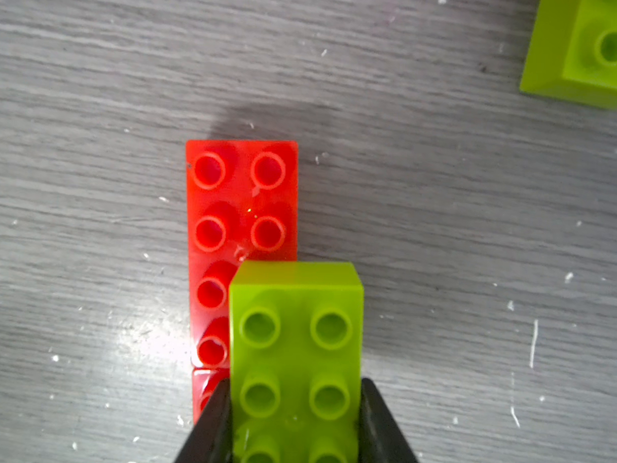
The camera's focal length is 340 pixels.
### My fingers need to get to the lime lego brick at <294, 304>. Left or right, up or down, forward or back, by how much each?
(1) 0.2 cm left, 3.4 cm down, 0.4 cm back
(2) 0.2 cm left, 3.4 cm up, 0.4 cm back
2

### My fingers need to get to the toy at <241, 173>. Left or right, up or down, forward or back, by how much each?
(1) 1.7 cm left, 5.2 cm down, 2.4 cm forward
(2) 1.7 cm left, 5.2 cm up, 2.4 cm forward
2

